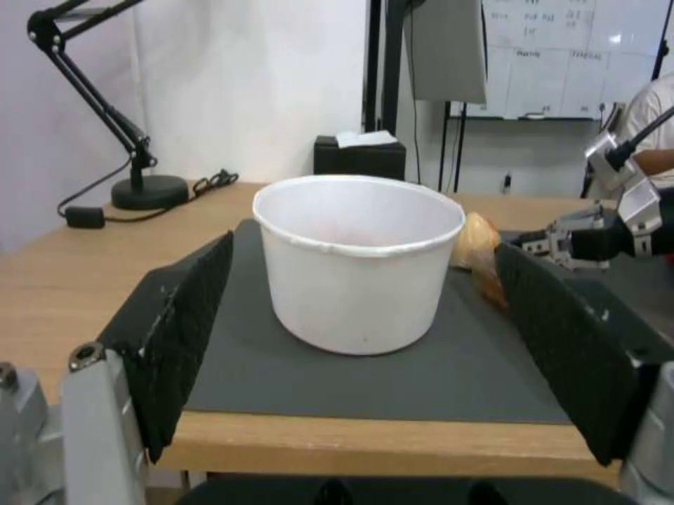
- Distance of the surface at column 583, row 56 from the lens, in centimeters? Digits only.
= 271.5
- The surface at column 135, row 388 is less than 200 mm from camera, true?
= yep
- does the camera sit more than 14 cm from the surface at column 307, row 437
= yep
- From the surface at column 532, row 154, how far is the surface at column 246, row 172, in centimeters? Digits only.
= 295.7
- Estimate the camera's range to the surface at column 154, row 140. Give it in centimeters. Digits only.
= 84.6
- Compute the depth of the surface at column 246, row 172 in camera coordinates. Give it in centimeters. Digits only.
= 86.7
